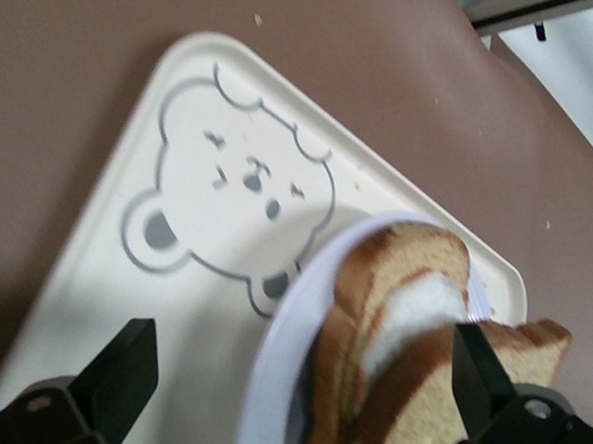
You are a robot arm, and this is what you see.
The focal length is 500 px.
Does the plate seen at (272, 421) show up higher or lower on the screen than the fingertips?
lower
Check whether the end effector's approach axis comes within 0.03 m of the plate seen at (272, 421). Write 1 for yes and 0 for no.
0
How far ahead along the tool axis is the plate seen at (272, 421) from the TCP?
0.057 m
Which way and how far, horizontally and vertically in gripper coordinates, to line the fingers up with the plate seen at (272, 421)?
left by 0.020 m, down by 0.061 m
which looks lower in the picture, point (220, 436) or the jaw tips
point (220, 436)
